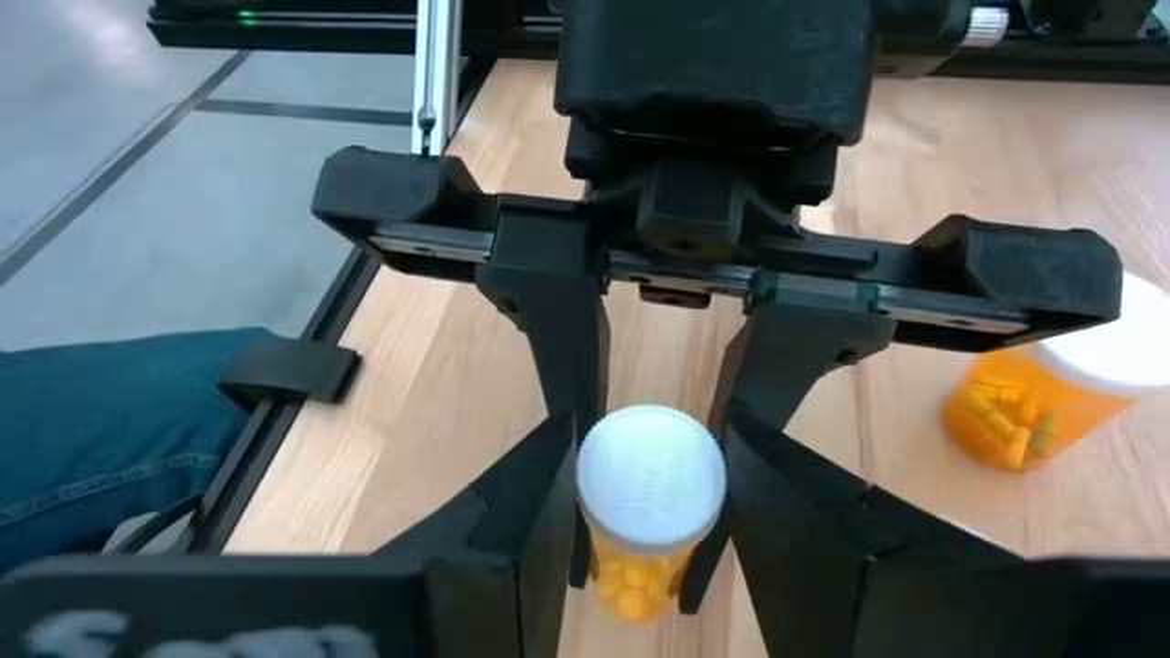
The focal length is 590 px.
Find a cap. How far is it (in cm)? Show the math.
Location: (651, 472)
Endpoints: (650, 406), (650, 552)
Span in the image = 552 - 406 = 146 px
Physical span ≈ 2.6 cm
Depth = focal length * physical span / span in the image = 590 * 2.6 / 146 = 10.5 cm
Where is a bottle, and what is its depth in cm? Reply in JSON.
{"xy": [1042, 392], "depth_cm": 17.8}
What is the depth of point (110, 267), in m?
1.51
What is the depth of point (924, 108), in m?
0.34
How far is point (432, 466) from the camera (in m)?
0.23
